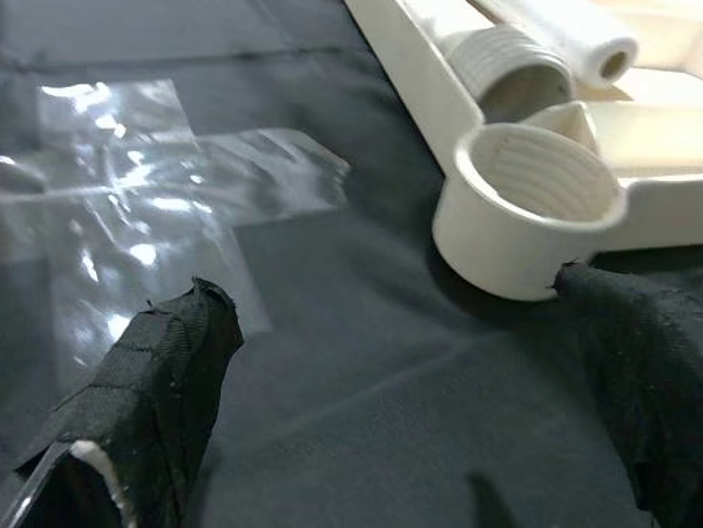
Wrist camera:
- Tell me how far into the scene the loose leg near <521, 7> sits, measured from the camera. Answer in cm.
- About 25.6 cm.
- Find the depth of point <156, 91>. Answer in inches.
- About 8.9 in.
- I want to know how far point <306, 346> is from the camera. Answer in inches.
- About 6.4 in.
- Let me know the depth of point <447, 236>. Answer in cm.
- About 19.2 cm.
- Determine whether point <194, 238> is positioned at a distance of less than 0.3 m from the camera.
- Yes.
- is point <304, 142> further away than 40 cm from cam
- No.
